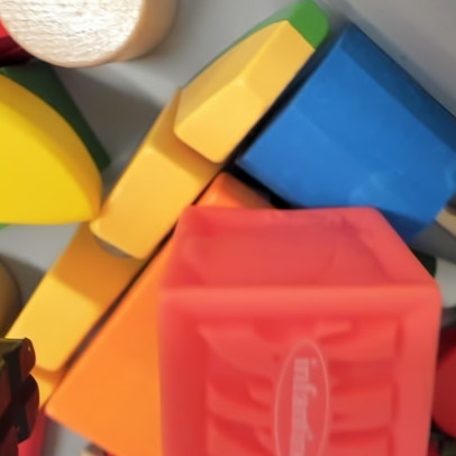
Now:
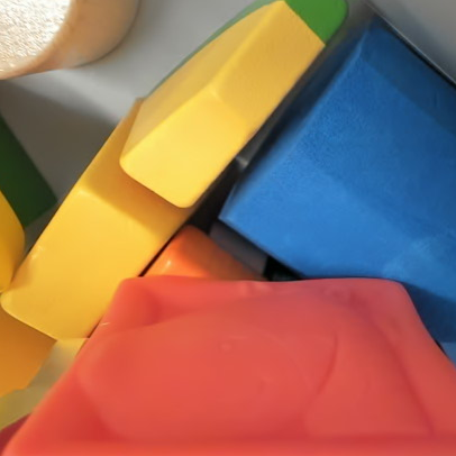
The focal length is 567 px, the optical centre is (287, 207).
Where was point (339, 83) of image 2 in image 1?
[321, 70]
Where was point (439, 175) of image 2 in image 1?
[389, 133]
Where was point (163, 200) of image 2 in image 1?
[203, 157]
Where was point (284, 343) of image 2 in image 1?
[284, 235]
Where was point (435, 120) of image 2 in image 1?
[386, 95]
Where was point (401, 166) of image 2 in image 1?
[363, 126]
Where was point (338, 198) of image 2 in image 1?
[321, 148]
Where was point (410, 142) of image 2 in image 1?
[369, 109]
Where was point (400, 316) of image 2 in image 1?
[361, 224]
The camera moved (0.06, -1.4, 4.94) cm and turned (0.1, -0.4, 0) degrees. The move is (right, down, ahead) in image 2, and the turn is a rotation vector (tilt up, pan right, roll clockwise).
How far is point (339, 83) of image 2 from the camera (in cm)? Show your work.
Match in image 1: (321, 70)
Lens distortion: small
Without the rotation = (321, 70) rotated by (-0.1, 0.4, 0) degrees = (325, 71)
Disparity in x = 325 - 339 = -14 px
Pixels from centre = 325 - 287 = 38 px
Depth = (focal length × move right - pixels from centre × move ahead) / disparity = (567 × 0.06 - 38 × 4.94) / (-14) = (34.02 - 187.72) / (-14) = -153.7 / (-14) = 11.0 cm
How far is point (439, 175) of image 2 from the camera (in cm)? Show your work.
Match in image 1: (389, 133)
Lens distortion: small
Without the rotation = (389, 133) rotated by (-0.1, 0.4, 0) degrees = (393, 134)
Disparity in x = 393 - 439 = -46 px
Pixels from centre = 393 - 287 = 106 px
Depth = (focal length × move right - pixels from centre × move ahead) / disparity = (567 × 0.06 - 106 × 4.94) / (-46) = (34.02 - 523.64) / (-46) = -489.62 / (-46) = 10.6 cm
